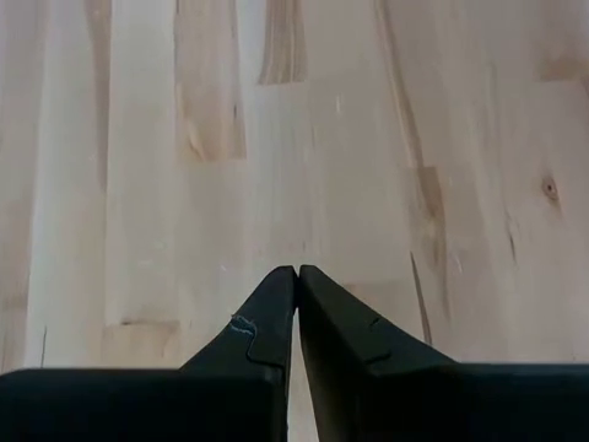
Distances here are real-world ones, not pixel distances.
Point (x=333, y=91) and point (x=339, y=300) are 0.195 m apart.
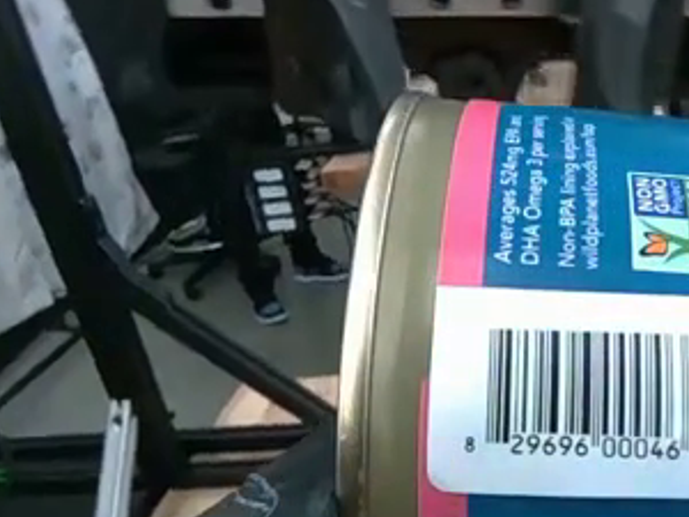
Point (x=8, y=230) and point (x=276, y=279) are 1.039 m apart.
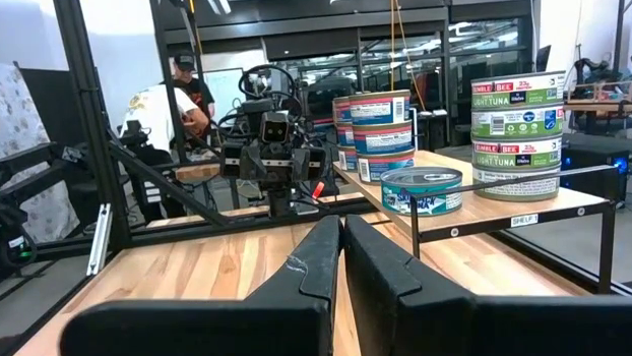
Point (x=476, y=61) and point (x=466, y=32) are 0.388 m apart.
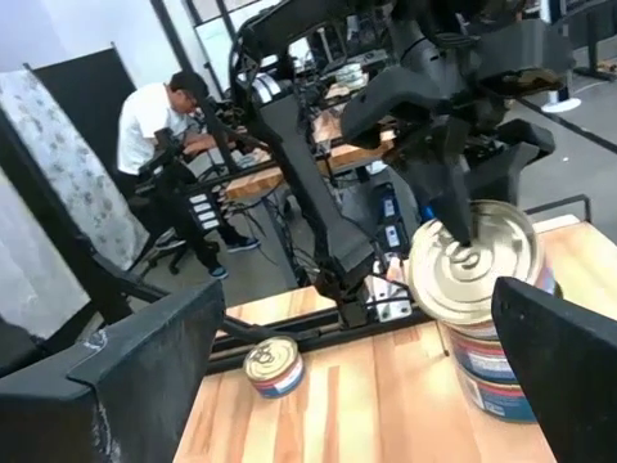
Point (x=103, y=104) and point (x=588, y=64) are 4.688 m apart.
